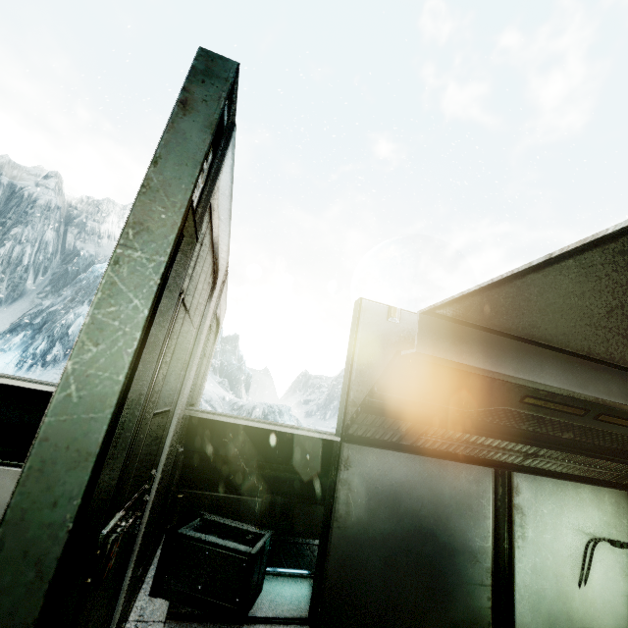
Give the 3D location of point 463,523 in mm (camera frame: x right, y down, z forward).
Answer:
(1351, 1891, 2834)

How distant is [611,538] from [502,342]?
2.97m

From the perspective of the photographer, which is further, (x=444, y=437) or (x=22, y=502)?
(x=444, y=437)

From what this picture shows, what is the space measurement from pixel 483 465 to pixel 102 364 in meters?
3.36

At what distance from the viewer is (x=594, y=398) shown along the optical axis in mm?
2318

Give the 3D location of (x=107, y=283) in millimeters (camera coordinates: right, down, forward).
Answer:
(-564, -84, 857)

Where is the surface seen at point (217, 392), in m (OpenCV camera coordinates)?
(-9.91, 8.10, 32.19)

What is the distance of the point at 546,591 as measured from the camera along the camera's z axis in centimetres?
289

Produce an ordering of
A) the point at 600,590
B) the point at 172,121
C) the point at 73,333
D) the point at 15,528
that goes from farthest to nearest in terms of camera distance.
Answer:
1. the point at 73,333
2. the point at 600,590
3. the point at 172,121
4. the point at 15,528

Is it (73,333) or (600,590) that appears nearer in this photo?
(600,590)

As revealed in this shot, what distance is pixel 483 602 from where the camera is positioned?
107 inches

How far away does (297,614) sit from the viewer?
98.4 inches

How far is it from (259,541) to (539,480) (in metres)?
2.78

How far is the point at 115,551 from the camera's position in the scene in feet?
3.59

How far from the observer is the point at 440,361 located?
2068 mm

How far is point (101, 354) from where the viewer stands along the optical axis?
811 mm

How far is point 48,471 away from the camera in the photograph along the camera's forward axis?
0.72 metres

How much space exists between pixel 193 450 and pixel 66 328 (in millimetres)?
28791

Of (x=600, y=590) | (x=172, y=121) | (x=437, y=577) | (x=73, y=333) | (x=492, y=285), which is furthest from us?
(x=73, y=333)

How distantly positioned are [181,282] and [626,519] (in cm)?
496

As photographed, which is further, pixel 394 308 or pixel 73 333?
pixel 73 333

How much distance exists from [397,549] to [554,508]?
5.82 ft

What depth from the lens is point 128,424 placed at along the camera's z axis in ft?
3.31
